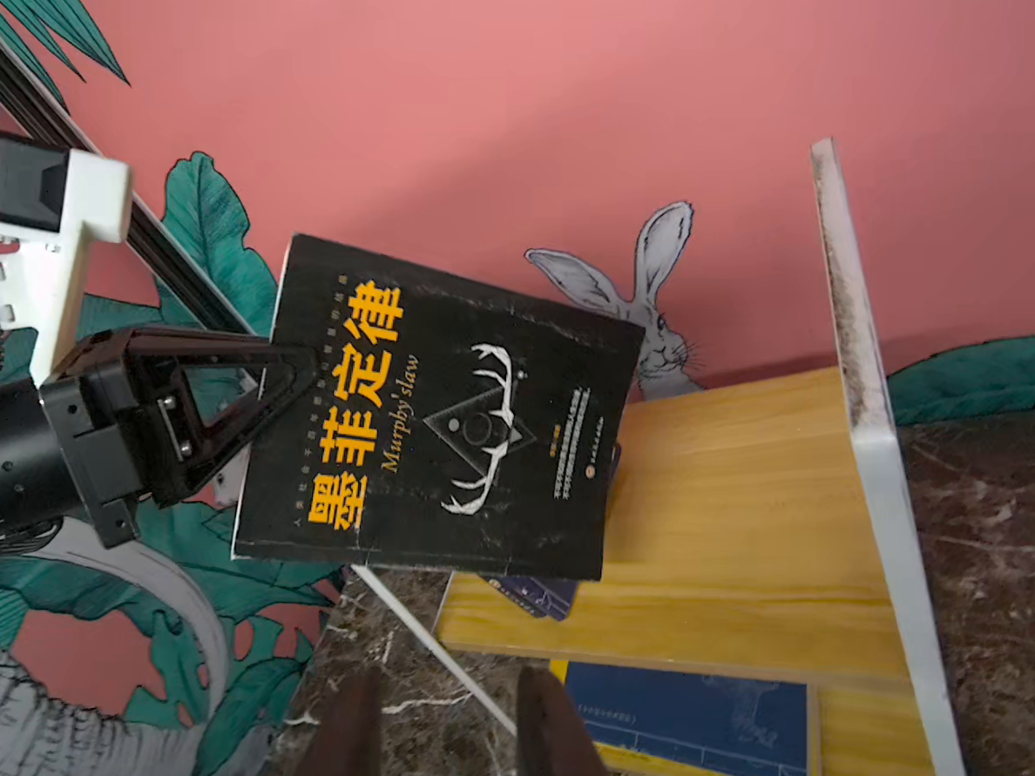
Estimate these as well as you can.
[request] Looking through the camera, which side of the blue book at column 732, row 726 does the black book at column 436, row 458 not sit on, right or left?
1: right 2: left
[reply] 1: right
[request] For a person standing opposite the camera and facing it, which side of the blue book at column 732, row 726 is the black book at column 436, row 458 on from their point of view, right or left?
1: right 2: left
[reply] 1: right
